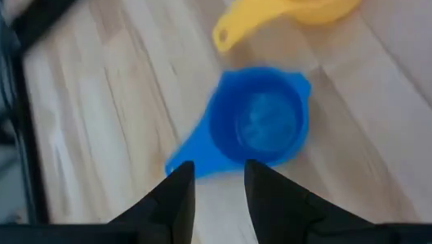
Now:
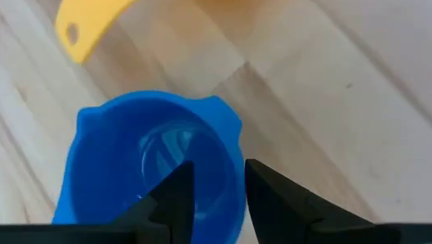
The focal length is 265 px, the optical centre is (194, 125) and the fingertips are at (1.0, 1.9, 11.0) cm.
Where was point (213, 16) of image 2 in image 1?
[306, 36]
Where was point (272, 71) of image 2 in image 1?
[336, 72]
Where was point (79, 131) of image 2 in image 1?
[221, 83]
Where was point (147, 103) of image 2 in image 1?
[261, 74]
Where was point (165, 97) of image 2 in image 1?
[271, 72]
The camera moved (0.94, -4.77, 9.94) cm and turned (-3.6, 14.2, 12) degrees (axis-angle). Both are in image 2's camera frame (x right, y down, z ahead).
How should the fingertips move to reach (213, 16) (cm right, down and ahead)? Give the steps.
Match in image 1: (306, 36)
Lens distortion: small
With the camera's turn undone = (306, 36) rotated by (3.6, -14.2, -12) degrees = (216, 9)
Disparity in y = 9 − 16 = -7 px, too small to triangulate
Depth ≈ 14.5 cm
Right of the camera = (x − centre x) × depth ÷ focal length = (213 − 194) × 14.5 ÷ 265 = 1.0 cm
Down from the camera = (y − centre y) × depth ÷ focal length = (16 − 125) × 14.5 ÷ 265 = -6.0 cm
Offset = (right, down, depth) − fingertips = (1.0, -6.0, 14.5) − (1.0, 1.9, 11.0) = (0.0, -7.9, 3.5) cm
Between the fingers? no
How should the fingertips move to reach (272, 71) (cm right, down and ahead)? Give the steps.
Match in image 1: (336, 72)
Lens distortion: small
With the camera's turn undone = (336, 72) rotated by (3.6, -14.2, -12) degrees = (248, 40)
Disparity in y = 40 − 71 = -31 px
Pixels from centre = 40 − 125 = -85 px
Depth = (focal length × move down − pixels from centre × move ahead) ÷ disparity = (265 × (-4.77) − (-85) × 9.94) ÷ (-31) = (-1264.05 − (-844.9)) ÷ (-31) = -419.15 ÷ (-31) = 13.5 cm
Right of the camera = (x − centre x) × depth ÷ focal length = (272 − 194) × 13.5 ÷ 265 = 4.0 cm
Down from the camera = (y − centre y) × depth ÷ focal length = (71 − 125) × 13.5 ÷ 265 = -2.8 cm
Offset = (right, down, depth) − fingertips = (4.0, -2.8, 13.5) − (1.0, 1.9, 11.0) = (3.0, -4.7, 2.5) cm
Between the fingers? no
